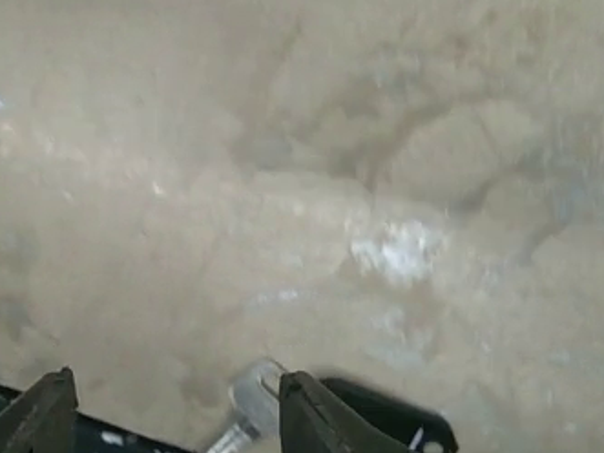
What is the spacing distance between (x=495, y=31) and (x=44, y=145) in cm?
12.7

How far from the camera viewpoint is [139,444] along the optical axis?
0.26 metres

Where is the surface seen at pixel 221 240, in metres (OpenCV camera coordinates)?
(-0.024, 0.004, 0.229)

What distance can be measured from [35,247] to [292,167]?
3.35 inches

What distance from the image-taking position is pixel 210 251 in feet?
0.76

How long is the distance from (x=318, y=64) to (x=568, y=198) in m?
0.07

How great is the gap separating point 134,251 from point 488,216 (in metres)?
0.10

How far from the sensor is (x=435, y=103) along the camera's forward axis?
0.690 ft

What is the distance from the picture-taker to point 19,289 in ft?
0.80

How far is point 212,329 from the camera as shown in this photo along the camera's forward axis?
0.784 feet

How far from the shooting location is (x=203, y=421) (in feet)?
0.82

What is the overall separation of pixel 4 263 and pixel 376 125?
12.3 centimetres

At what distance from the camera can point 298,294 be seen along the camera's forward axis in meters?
0.23

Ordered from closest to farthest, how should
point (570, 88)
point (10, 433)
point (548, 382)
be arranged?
point (10, 433)
point (570, 88)
point (548, 382)

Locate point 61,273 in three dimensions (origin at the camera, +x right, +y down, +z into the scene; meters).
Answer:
(-0.076, 0.015, 0.240)

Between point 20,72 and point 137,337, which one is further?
point 137,337

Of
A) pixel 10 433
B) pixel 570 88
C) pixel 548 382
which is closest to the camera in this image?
pixel 10 433

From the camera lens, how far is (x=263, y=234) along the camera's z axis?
227 mm

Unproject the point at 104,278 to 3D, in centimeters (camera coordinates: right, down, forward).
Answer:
(-6.1, 1.6, 23.9)

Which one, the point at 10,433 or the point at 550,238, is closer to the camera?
the point at 10,433

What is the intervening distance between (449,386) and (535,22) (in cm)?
10.1

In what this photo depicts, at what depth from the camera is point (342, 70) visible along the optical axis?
0.690ft
